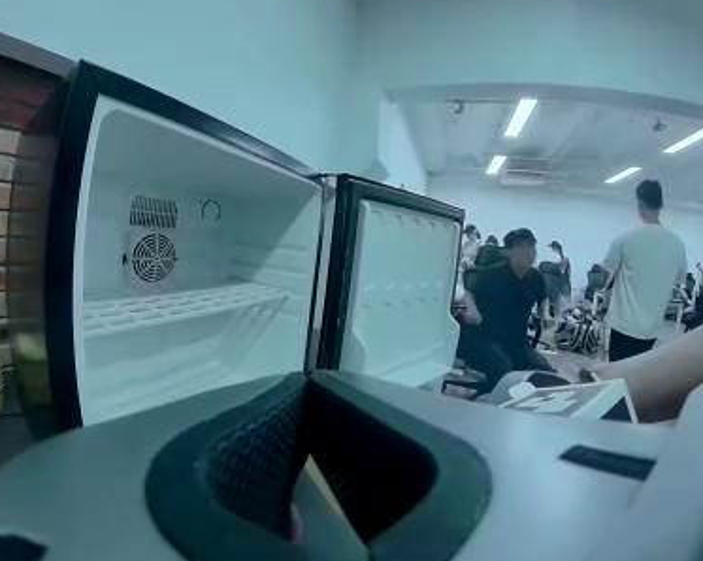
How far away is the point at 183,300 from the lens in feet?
1.18

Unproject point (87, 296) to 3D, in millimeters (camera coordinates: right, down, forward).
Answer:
(-379, 38, 309)

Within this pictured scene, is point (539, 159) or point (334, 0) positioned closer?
point (334, 0)

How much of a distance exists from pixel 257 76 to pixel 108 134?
0.89m

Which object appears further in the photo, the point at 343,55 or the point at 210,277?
the point at 343,55

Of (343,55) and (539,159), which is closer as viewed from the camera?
(343,55)

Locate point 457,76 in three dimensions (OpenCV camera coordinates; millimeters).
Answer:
(726, -1263, 1521)

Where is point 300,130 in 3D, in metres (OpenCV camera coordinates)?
(-0.220, -0.692, 1.180)

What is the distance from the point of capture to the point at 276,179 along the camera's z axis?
1.328ft

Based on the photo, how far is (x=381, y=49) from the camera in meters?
1.61

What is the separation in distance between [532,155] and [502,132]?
48.47 inches

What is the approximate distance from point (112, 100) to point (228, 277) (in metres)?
0.45

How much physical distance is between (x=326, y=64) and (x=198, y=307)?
156.1 cm

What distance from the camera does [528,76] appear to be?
138.1 cm

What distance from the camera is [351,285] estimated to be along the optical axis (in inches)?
20.24

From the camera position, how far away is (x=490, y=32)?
1379 millimetres

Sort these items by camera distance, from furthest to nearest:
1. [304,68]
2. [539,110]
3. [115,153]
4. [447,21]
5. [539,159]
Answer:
[539,159], [539,110], [447,21], [304,68], [115,153]

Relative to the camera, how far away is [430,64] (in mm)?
1548

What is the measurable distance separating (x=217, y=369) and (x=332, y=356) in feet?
0.88

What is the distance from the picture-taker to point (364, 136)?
163.4cm

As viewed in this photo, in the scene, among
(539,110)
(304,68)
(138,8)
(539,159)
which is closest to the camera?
(138,8)

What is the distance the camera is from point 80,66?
109 mm

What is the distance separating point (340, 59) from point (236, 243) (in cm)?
158.2
